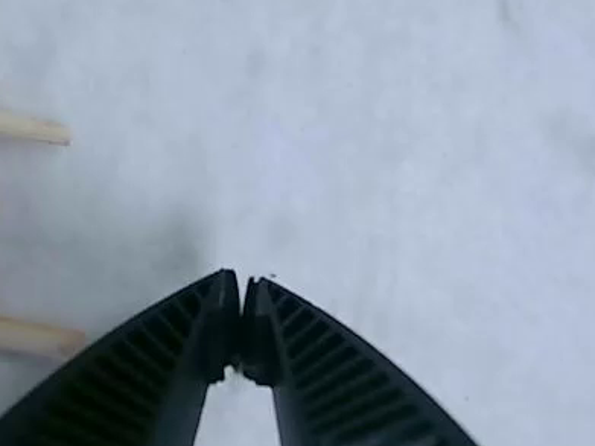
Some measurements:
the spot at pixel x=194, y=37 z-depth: 143 millimeters.
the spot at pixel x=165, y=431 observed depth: 95 millimeters.
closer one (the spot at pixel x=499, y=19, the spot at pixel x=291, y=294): The spot at pixel x=291, y=294.
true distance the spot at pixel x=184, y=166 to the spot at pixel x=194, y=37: 28 millimeters.
